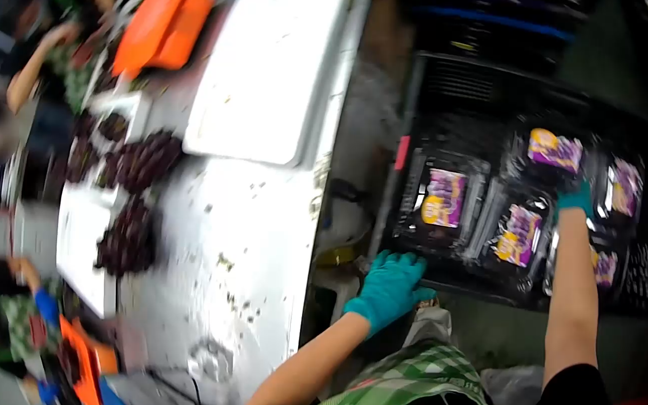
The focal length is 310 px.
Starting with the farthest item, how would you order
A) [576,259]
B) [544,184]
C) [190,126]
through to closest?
[190,126] > [544,184] > [576,259]

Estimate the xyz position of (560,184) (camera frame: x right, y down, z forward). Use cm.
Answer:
(48.2, -4.2, 49.7)

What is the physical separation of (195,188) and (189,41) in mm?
414

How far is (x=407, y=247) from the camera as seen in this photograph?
60.8 cm

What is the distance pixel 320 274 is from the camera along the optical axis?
1.115 meters

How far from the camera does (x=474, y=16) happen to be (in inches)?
48.15

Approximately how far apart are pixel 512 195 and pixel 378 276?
15.52 inches

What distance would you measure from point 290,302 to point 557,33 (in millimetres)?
1575

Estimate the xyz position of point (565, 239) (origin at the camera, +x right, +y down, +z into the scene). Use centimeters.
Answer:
(34.6, 5.3, 34.2)

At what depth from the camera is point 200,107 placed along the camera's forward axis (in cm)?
63.7

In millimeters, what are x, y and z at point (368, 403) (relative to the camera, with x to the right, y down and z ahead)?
(29, 168, 216)

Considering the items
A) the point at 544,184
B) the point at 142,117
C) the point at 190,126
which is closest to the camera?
the point at 544,184

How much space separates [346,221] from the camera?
3.243 feet

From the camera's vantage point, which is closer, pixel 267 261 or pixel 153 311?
pixel 267 261

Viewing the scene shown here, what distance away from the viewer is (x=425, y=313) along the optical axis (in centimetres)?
112.9

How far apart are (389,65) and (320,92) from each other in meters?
0.590

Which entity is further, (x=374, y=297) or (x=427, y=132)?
(x=427, y=132)

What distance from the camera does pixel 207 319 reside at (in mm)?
608

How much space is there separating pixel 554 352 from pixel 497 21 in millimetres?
1532

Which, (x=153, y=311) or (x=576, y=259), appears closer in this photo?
(x=576, y=259)

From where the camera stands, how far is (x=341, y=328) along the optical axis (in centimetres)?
37.0

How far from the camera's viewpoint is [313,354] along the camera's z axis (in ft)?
1.121

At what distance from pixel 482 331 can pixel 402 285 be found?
3.226 ft
